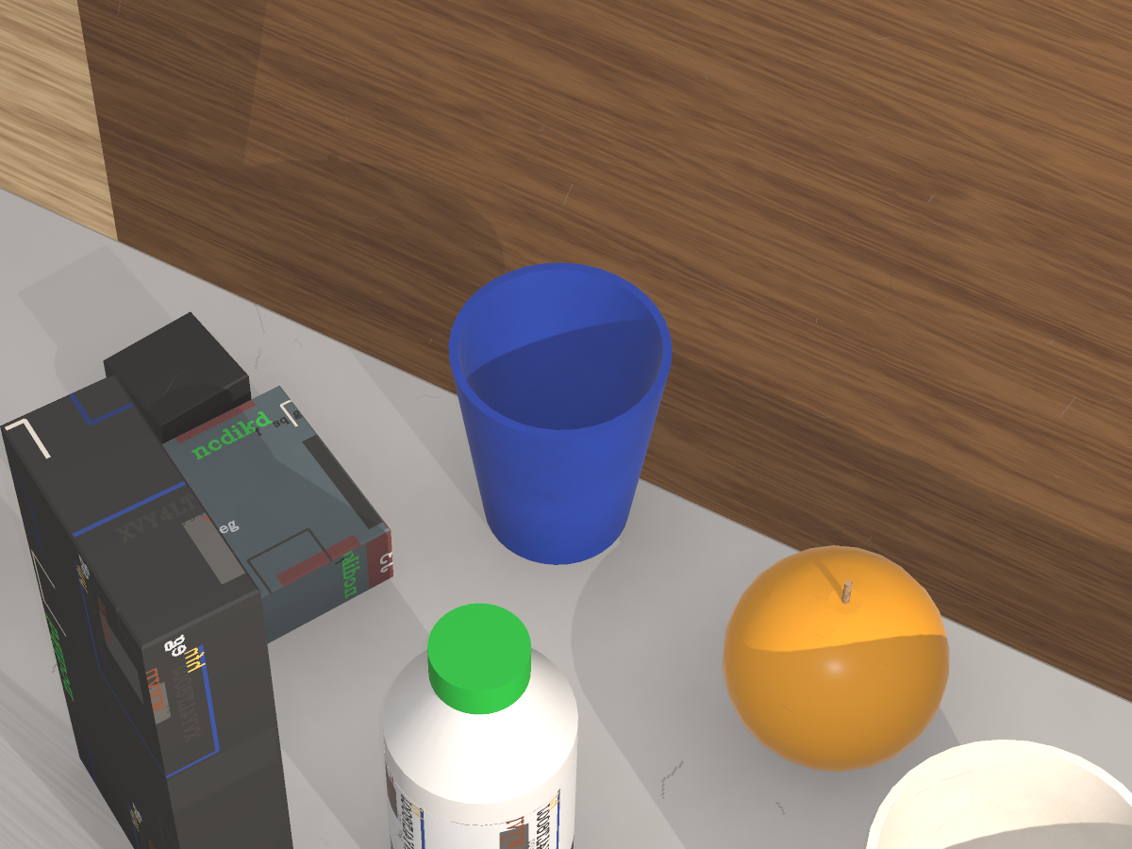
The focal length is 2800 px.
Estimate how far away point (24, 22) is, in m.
2.184
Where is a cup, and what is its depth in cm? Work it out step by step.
Position in the image: (558, 379)
Opposite edges: (540, 264), (606, 548)
Size in pixels = sqrt((606 - 540)^2 + (548 - 264)^2) = 292 px
Physical size: about 10.5 cm
Depth = focal length * physical size / size in pixels = 2800 * 10.5 / 292 = 100.7 cm
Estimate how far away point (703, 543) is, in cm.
98.9
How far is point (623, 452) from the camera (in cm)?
92.7
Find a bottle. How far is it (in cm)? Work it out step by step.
Position in the image: (480, 740)
Opposite edges: (383, 725), (577, 725)
Size in pixels = 577 - 383 = 194 px
Physical size: about 5.8 cm
Depth = focal length * physical size / size in pixels = 2800 * 5.8 / 194 = 83.7 cm
